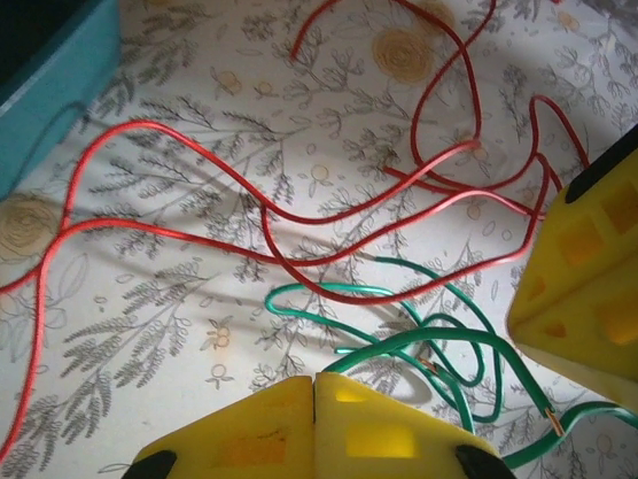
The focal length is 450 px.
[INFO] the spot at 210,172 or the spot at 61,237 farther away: the spot at 210,172
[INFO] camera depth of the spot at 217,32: 0.238 meters
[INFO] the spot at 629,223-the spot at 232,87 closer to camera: the spot at 629,223
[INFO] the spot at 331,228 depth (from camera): 0.225 meters
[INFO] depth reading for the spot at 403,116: 0.255 meters
